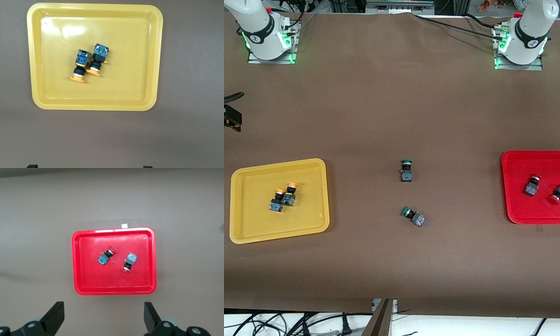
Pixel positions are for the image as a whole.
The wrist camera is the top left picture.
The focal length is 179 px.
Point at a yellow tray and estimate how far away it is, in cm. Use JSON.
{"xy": [140, 49], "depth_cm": 47.7}
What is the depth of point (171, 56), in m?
0.48
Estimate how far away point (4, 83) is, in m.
0.50
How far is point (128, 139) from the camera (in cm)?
53.3
